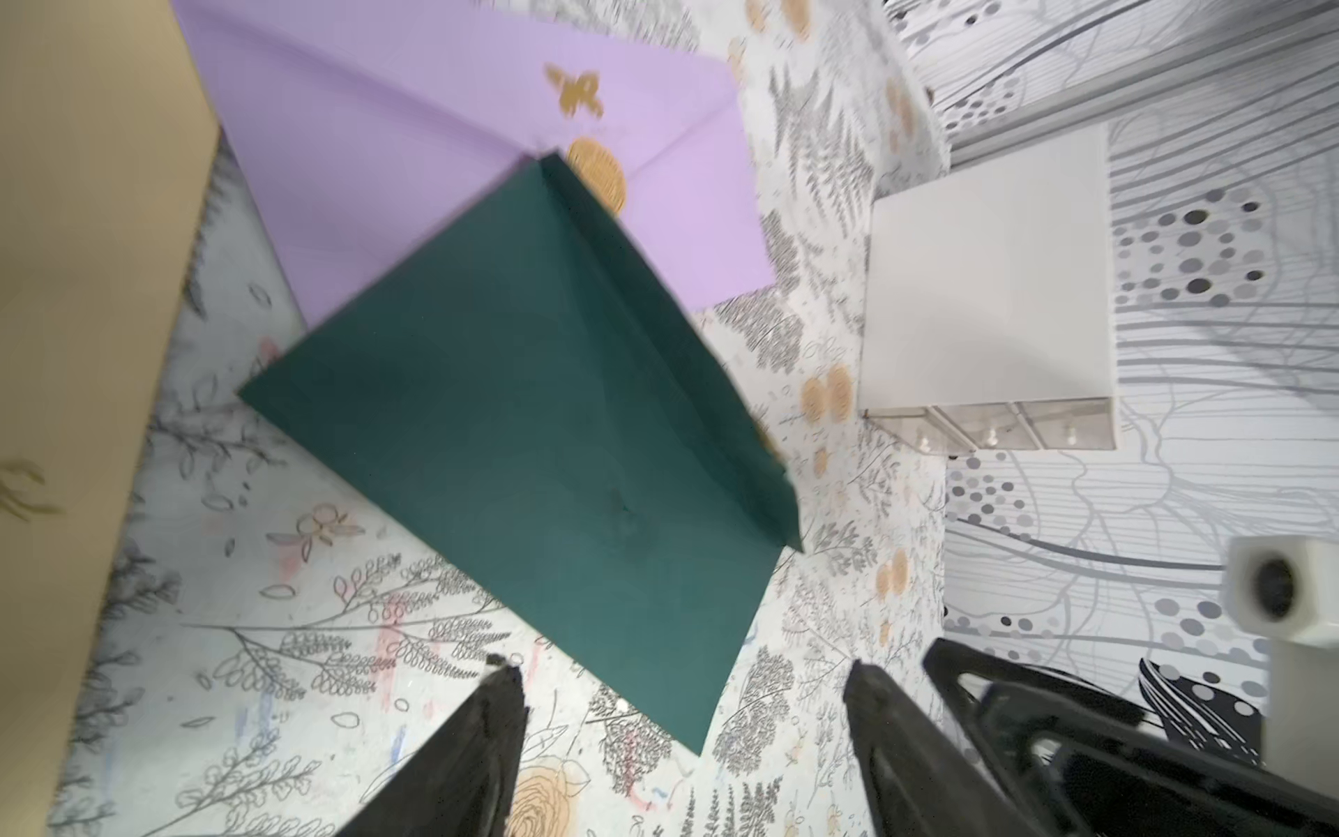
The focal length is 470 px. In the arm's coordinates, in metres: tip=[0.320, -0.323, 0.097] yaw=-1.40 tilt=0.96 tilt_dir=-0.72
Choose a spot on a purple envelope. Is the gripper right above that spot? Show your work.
Purple envelope: at (383, 106)
Spot straight below the gripper: (486, 603)
Error right in the picture ≈ -0.034 m
Error up in the picture ≈ 0.136 m
Picture right, in the arm's axes = (cos(yaw), sin(yaw)) = (cos(-1.40), sin(-1.40)) = (0.170, -0.985)
Picture up, in the arm's axes = (-sin(yaw), cos(yaw)) = (0.985, 0.170)
Move = error right × picture right + error up × picture up = -0.034 × (0.170, -0.985) + 0.136 × (0.985, 0.170) = (0.128, 0.057) m
Goal = tip + move = (0.320, -0.323) + (0.128, 0.057) = (0.448, -0.266) m
Distance to move = √(0.128² + 0.057²) = 0.140 m
Lined up (within 0.02 m)? 0.140 ≥ 0.02, so no
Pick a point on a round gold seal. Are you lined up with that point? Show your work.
Round gold seal: at (593, 161)
Spot straight below the gripper: (486, 603)
Error right in the picture ≈ 0.036 m
Error up in the picture ≈ 0.151 m
Picture right, in the arm's axes = (cos(yaw), sin(yaw)) = (cos(-1.40), sin(-1.40)) = (0.170, -0.985)
Picture up, in the arm's axes = (-sin(yaw), cos(yaw)) = (0.985, 0.170)
Move = error right × picture right + error up × picture up = 0.036 × (0.170, -0.985) + 0.151 × (0.985, 0.170) = (0.155, -0.010) m
Goal = tip + move = (0.320, -0.323) + (0.155, -0.010) = (0.475, -0.333) m
Distance to move = √(0.155² + (-0.010)²) = 0.155 m
Lined up (within 0.02 m)? 0.155 ≥ 0.02, so no
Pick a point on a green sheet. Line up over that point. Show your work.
Green sheet: at (513, 393)
Spot straight below the gripper: (486, 603)
Error right in the picture ≈ 0.007 m
Error up in the picture ≈ 0.064 m
Picture right, in the arm's axes = (cos(yaw), sin(yaw)) = (cos(-1.40), sin(-1.40)) = (0.170, -0.985)
Picture up, in the arm's axes = (-sin(yaw), cos(yaw)) = (0.985, 0.170)
Move = error right × picture right + error up × picture up = 0.007 × (0.170, -0.985) + 0.064 × (0.985, 0.170) = (0.064, 0.004) m
Goal = tip + move = (0.320, -0.323) + (0.064, 0.004) = (0.384, -0.319) m
Distance to move = √(0.064² + 0.004²) = 0.064 m
Lined up before moving (within 0.02 m)? 0.064 ≥ 0.02, so no
